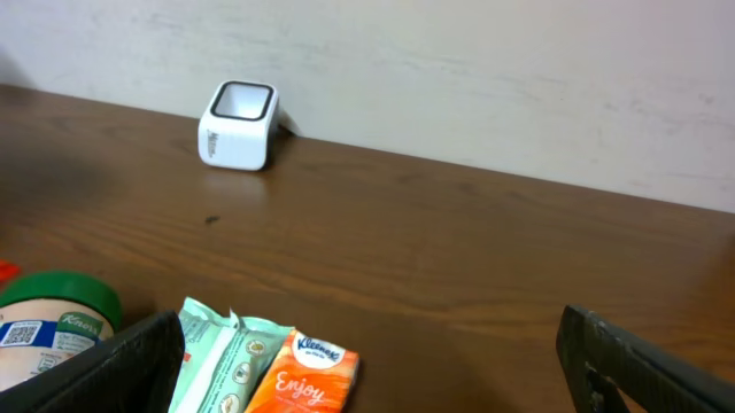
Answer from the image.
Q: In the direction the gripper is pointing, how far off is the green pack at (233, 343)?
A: 11 cm
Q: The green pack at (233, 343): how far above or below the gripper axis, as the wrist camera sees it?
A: Down: 11 cm
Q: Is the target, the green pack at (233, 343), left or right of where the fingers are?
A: Left
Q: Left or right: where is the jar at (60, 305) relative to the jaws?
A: Left
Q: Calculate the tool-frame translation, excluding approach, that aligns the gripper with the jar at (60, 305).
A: Left: 17 cm / down: 7 cm
